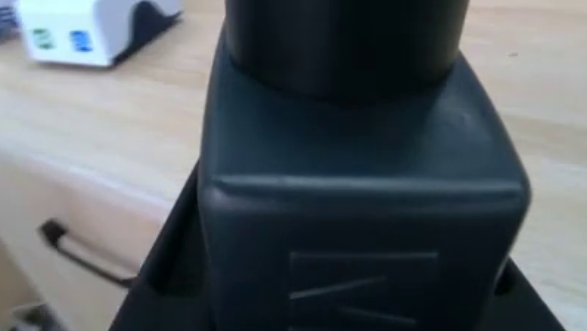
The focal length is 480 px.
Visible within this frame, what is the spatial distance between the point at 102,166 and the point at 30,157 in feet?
0.192

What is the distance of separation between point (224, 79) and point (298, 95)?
0.011m

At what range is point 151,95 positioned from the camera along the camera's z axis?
13.87 inches

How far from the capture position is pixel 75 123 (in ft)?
1.112

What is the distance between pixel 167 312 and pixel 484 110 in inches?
2.20

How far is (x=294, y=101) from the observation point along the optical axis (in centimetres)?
6.5

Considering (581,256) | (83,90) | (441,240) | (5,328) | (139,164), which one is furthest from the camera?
(5,328)

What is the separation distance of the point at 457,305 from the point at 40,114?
363 mm

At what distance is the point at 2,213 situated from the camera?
0.411 m

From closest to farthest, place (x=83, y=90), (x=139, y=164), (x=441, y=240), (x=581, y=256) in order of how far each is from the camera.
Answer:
(x=441, y=240) → (x=581, y=256) → (x=139, y=164) → (x=83, y=90)

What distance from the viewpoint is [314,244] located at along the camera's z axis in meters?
0.057

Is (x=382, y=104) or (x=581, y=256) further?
(x=581, y=256)

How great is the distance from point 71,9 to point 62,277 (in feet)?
0.771

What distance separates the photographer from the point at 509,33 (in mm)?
342

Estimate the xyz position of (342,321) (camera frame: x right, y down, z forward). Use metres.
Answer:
(0.007, 0.021, 0.065)

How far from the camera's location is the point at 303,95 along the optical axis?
0.216 feet

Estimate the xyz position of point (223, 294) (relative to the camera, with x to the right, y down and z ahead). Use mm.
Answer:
(-9, 17, 63)

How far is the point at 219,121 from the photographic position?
0.203 ft

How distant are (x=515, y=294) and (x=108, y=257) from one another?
30.9 centimetres

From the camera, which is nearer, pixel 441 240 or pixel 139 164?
pixel 441 240

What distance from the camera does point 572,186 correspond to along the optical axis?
8.97 inches

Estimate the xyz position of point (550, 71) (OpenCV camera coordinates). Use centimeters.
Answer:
(15.8, -5.8, 30.2)
